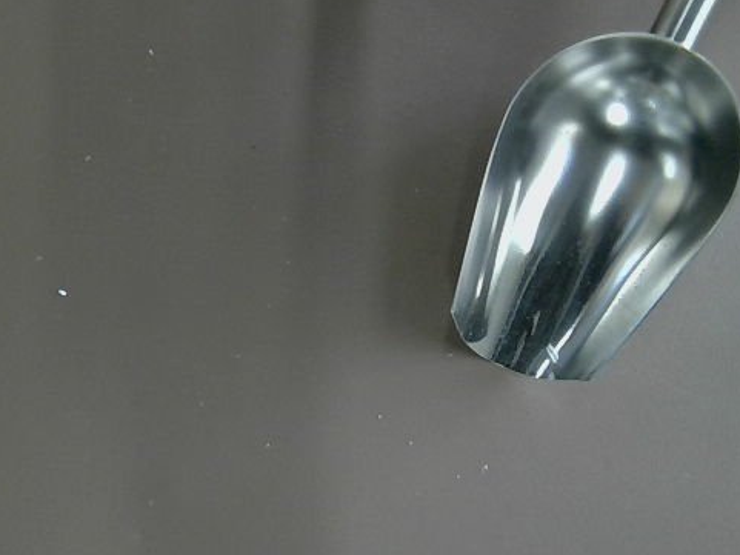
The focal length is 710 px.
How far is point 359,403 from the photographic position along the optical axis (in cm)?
32.9

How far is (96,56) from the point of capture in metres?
0.332

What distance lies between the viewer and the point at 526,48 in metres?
0.331

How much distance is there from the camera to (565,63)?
0.289 meters

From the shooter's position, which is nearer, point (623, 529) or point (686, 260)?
point (686, 260)

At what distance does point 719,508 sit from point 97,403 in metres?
0.293

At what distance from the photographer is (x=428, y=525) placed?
0.327 metres

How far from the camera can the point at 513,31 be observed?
33.1cm

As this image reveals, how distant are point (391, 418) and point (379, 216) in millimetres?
94

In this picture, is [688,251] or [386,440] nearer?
[688,251]

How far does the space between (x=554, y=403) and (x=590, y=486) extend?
42mm

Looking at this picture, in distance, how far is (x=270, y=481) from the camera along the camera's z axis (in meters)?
0.328

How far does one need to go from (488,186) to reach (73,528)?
247 millimetres

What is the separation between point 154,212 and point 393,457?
15.9 centimetres

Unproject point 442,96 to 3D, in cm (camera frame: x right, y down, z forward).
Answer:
(3.3, -8.3, 33.1)

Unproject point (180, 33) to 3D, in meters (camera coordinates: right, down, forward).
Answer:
(-0.087, -0.113, 0.332)

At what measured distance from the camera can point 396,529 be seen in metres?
0.327

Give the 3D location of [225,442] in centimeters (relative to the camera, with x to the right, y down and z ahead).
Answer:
(-6.8, 7.7, 32.9)

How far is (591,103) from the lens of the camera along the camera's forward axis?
30.2 centimetres

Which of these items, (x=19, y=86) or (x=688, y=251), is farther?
(x=19, y=86)

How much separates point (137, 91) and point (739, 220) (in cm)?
28.2
